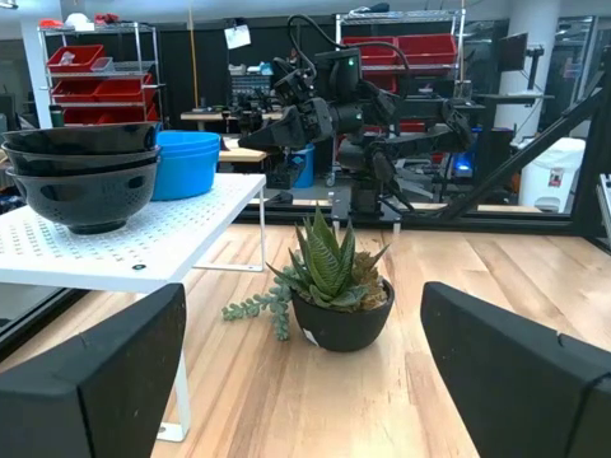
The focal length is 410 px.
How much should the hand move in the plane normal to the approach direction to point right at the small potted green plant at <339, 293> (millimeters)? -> 52 to the right; 125 down
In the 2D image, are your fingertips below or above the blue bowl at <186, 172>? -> Below
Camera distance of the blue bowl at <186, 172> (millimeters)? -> 444
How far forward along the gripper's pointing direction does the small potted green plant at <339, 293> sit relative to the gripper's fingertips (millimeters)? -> 241
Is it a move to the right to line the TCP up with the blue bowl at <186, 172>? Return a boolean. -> False
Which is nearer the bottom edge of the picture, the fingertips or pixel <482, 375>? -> Pixel <482, 375>
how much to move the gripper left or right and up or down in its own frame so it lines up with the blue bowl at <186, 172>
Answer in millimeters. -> 102 to the left; 34 down
